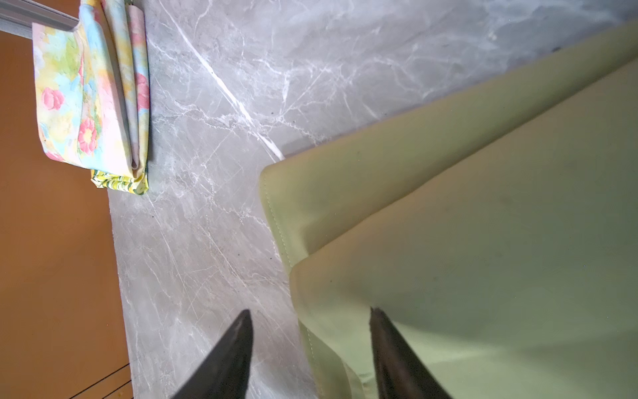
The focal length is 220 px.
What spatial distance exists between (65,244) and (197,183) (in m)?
0.346

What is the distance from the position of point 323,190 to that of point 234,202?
10.7 cm

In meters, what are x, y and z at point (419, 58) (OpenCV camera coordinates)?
(0.056, -0.066, 0.117)

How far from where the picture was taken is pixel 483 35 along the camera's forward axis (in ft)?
0.333

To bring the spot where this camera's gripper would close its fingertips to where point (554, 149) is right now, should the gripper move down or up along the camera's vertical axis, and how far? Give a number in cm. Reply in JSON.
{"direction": "up", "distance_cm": 6.6}

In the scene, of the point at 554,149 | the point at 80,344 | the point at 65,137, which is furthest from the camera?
the point at 80,344

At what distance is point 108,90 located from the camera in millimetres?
250

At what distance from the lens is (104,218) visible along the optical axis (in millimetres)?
415

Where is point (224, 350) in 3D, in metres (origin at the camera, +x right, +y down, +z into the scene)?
(-0.028, 0.046, 0.071)

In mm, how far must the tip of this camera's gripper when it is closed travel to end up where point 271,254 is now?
100

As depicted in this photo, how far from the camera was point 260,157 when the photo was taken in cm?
18.7

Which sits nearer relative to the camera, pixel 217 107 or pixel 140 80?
pixel 217 107

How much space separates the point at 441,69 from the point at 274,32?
121mm

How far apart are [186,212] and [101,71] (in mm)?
169

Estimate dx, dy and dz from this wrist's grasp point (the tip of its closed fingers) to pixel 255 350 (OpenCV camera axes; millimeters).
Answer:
(-54, 87, 117)

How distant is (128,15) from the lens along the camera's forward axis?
26.5cm

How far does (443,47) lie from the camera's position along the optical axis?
110mm

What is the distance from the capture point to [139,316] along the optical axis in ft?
1.242

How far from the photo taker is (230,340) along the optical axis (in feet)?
0.248

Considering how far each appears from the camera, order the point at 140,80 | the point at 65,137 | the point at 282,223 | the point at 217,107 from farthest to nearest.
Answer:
the point at 65,137 > the point at 140,80 > the point at 217,107 > the point at 282,223

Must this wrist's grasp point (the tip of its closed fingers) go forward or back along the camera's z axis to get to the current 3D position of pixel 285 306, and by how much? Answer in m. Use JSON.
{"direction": "forward", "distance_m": 0.090}

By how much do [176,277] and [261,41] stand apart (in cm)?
27.7

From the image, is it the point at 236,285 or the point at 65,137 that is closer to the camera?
the point at 236,285

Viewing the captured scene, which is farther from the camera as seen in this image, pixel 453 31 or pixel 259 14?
pixel 259 14

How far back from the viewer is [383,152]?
0.403 ft

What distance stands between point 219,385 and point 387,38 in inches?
6.30

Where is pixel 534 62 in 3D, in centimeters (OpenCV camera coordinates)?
(9.2, -5.1, 9.1)
